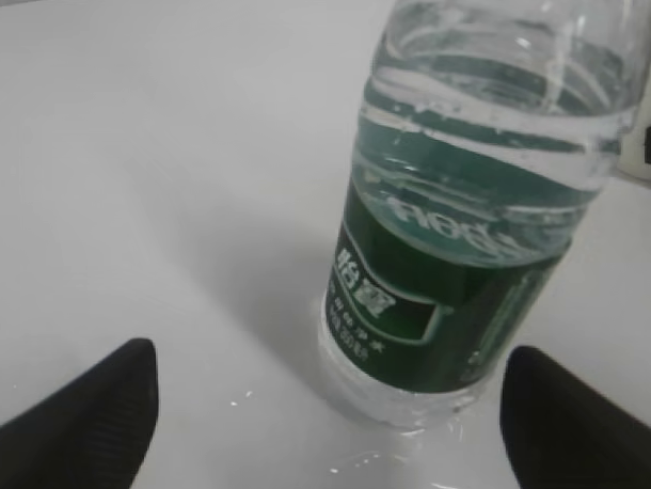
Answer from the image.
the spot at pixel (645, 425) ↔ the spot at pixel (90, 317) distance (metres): 0.157
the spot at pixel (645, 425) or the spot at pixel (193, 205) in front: spot at pixel (645, 425)
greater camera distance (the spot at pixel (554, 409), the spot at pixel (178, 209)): spot at pixel (178, 209)
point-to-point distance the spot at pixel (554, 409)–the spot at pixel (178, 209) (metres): 0.168
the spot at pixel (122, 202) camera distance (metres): 0.221
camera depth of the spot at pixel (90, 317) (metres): 0.176
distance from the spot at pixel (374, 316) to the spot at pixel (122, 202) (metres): 0.139
